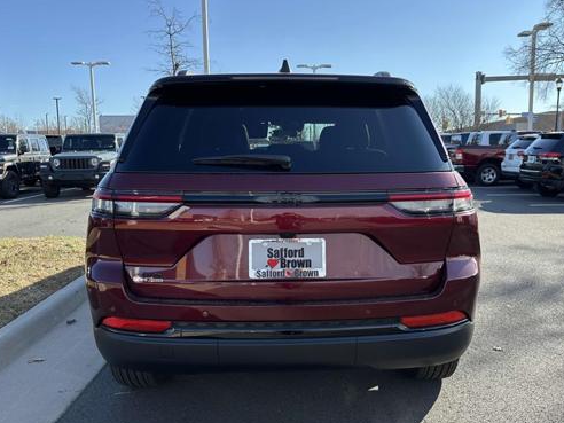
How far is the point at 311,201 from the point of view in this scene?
8.11ft

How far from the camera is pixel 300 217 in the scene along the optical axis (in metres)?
2.46

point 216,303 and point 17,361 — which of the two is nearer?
point 216,303

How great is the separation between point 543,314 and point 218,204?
3.82 m

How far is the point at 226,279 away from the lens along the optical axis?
2.50m

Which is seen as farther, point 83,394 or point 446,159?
point 83,394

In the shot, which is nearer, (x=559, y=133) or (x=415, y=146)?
(x=415, y=146)

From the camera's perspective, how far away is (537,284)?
5.92 m

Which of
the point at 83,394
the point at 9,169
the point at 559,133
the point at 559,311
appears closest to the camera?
the point at 83,394

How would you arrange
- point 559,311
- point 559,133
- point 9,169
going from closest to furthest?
point 559,311 < point 559,133 < point 9,169

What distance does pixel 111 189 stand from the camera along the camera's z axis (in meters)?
2.56

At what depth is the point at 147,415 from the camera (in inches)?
127

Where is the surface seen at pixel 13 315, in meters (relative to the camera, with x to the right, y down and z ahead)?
(-2.25, 0.88, 4.57)

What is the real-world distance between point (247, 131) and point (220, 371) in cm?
121

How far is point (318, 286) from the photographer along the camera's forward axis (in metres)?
2.50

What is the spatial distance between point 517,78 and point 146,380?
32525 mm

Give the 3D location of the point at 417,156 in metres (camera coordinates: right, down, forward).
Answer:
(0.68, -0.27, 2.68)

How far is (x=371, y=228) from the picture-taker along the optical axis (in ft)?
8.17

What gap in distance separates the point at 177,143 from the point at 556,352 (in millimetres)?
3275

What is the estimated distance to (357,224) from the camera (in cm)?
248

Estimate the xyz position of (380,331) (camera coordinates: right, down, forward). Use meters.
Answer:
(0.47, 0.57, 2.53)

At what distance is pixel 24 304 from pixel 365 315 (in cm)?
359

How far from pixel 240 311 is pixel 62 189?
1909 centimetres
